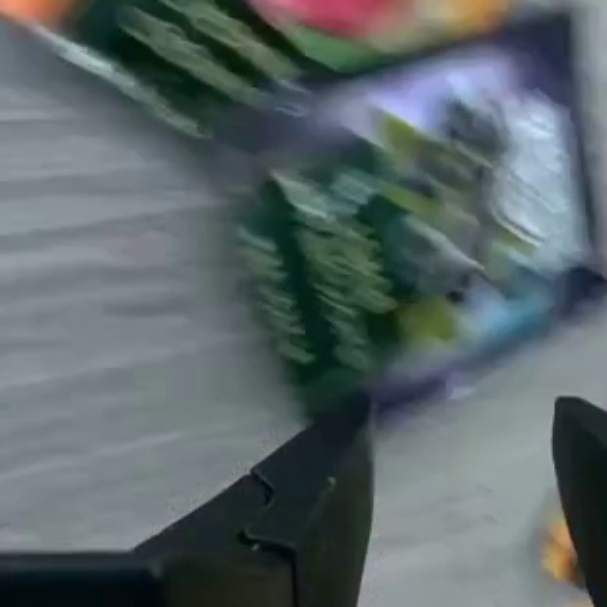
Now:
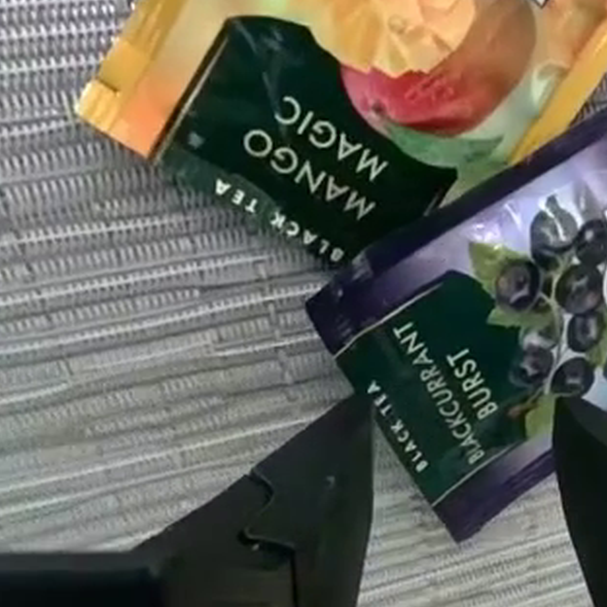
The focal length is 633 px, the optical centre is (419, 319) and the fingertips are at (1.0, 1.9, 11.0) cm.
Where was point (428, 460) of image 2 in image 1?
[318, 353]
